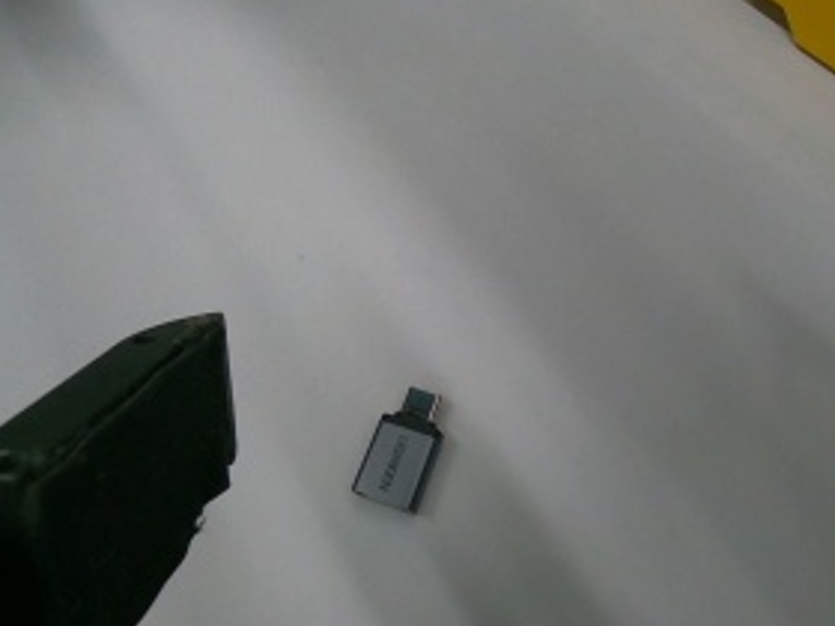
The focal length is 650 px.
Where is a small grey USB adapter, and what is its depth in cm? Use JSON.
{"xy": [401, 457], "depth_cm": 14.2}
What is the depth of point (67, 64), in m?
0.22
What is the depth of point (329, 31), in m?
0.22
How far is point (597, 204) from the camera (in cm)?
17.6
